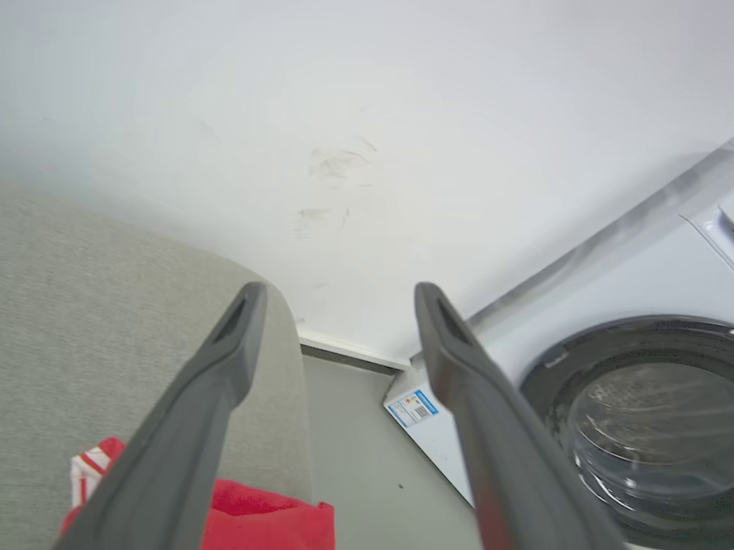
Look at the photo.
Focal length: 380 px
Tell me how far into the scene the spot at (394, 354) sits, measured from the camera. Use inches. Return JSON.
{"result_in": 39.1}
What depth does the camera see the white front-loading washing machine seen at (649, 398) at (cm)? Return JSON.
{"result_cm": 68.2}
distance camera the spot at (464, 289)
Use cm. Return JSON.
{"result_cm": 86.6}
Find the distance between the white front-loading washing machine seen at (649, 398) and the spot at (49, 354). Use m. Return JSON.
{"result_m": 0.854}
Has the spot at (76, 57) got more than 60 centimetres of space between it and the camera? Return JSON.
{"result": false}
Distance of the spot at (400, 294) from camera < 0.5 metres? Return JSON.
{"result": false}
